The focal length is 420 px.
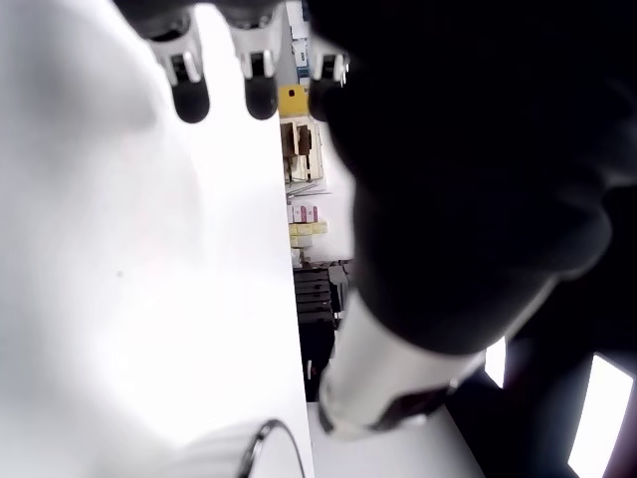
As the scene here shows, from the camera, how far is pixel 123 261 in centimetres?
8.7

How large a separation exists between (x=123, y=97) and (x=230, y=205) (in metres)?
0.122

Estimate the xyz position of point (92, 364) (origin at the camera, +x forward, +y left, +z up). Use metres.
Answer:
(0.068, 0.043, -0.024)

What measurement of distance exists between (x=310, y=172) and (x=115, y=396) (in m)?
3.643

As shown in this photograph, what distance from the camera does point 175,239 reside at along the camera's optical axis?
12.3 centimetres

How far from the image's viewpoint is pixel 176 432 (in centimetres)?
10.3

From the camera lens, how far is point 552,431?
6.687 feet

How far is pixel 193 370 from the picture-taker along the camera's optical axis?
12.7 centimetres

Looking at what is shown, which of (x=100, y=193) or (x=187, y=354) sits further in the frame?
(x=187, y=354)

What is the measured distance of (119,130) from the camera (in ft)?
0.287

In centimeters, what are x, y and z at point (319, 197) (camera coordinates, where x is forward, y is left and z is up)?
(368.0, -3.1, 38.1)

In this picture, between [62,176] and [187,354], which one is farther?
[187,354]

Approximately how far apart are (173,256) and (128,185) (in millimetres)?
33

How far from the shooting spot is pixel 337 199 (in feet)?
12.015

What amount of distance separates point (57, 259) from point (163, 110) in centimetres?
7.2

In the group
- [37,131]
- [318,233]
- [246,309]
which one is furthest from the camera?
[318,233]

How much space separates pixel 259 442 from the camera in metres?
0.065

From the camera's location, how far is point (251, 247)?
26.2cm

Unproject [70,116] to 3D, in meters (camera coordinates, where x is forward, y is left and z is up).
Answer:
(0.066, 0.048, 0.024)

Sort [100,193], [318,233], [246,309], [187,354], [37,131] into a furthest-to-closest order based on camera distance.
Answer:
[318,233]
[246,309]
[187,354]
[100,193]
[37,131]

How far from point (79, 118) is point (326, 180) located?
11.924 ft

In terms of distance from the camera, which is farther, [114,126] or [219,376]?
[219,376]

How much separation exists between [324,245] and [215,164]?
138.09 inches
